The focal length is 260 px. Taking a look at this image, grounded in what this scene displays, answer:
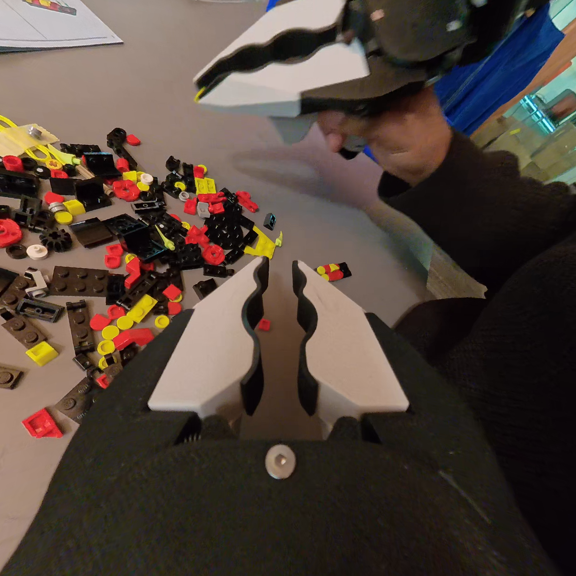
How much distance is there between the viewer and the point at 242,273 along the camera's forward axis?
0.117 meters

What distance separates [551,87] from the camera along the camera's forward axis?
14.124 feet

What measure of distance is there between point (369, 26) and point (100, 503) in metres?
0.232

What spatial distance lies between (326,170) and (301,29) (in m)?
0.182

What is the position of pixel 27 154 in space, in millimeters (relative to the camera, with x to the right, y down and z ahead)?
(-158, -81, 152)

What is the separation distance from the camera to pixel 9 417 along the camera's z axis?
4.27 inches

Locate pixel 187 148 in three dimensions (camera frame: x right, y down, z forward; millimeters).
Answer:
(-89, -123, 223)

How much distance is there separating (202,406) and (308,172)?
0.300 meters

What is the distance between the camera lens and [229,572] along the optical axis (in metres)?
0.038

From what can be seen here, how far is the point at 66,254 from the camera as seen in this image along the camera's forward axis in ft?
0.470

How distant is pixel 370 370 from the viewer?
7.4 cm

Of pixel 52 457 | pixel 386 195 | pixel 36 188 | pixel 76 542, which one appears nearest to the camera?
pixel 76 542

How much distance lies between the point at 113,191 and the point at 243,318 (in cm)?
14.8

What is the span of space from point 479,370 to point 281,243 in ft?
0.605

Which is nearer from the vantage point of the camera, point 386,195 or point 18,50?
point 18,50

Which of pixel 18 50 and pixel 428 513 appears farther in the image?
pixel 18 50

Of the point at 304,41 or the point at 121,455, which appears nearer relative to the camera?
the point at 121,455

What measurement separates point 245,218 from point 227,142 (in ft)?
0.315

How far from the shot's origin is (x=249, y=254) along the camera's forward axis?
21.1cm

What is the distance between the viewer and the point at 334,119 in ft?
0.626

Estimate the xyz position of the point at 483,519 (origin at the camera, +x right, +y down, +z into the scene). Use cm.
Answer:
(3.5, 4.1, 4.6)

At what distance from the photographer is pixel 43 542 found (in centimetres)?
4.3

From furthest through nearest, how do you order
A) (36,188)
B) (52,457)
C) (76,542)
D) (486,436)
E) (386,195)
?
(386,195) → (486,436) → (36,188) → (52,457) → (76,542)
